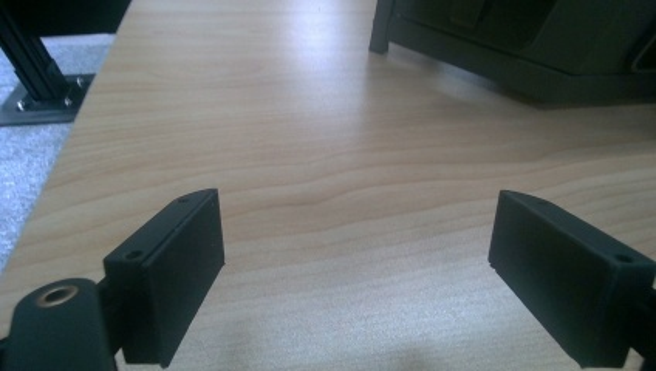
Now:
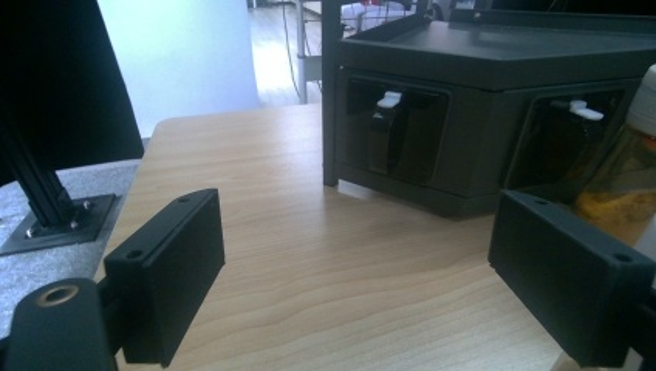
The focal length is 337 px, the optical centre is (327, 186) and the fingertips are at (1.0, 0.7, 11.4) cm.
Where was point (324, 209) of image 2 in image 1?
[369, 78]
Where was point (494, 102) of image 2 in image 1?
out of view
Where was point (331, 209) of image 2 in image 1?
[379, 79]
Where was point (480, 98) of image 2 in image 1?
out of view
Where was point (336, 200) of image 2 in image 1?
[385, 69]
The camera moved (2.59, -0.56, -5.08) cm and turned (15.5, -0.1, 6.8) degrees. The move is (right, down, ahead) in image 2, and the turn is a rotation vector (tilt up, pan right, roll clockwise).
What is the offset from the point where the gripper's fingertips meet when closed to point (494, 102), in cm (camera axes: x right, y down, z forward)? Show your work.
Same point in image 1: out of view, so can't triangulate
Depth ~ 20.2 cm
Right of the camera = (x - centre x) * depth / focal length = (494 - 327) * 20.2 / 337 = 10.0 cm
Down from the camera = (y - centre y) * depth / focal length = (102 - 186) * 20.2 / 337 = -5.0 cm
From the fingertips = (right, down, depth) - fingertips = (10.0, -5.0, 20.2) - (1.0, 0.7, 11.4) = (9.0, -5.7, 8.8) cm
Between the fingers? no
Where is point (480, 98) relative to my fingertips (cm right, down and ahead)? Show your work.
Same point in image 1: out of view, so can't triangulate
Depth ~ 20.4 cm
Right of the camera = (x - centre x) * depth / focal length = (480 - 327) * 20.4 / 337 = 9.3 cm
Down from the camera = (y - centre y) * depth / focal length = (98 - 186) * 20.4 / 337 = -5.3 cm
From the fingertips = (right, down, depth) - fingertips = (9.3, -5.3, 20.4) - (1.0, 0.7, 11.4) = (8.3, -6.0, 9.0) cm
Between the fingers? no
